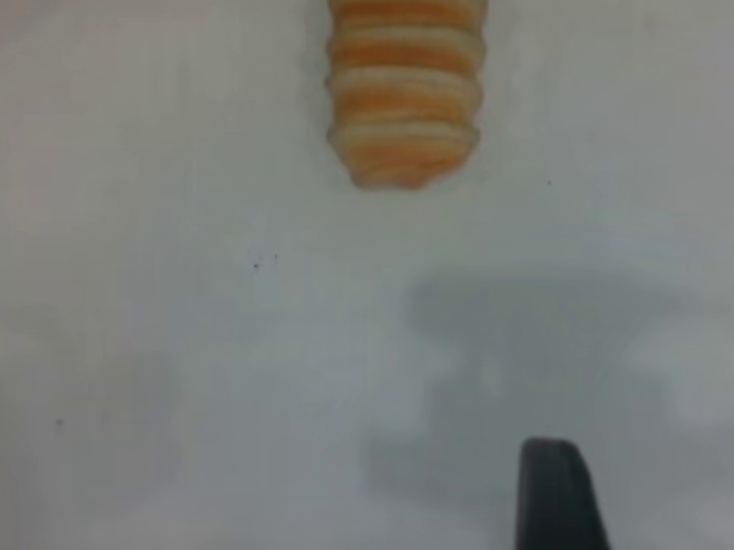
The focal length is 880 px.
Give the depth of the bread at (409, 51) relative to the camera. 34.0cm
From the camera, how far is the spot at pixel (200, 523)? 36.9cm
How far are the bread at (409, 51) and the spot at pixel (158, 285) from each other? 14.2cm
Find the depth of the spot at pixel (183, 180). 37.8cm
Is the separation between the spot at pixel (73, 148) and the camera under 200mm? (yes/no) no
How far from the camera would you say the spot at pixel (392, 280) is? 37.5cm
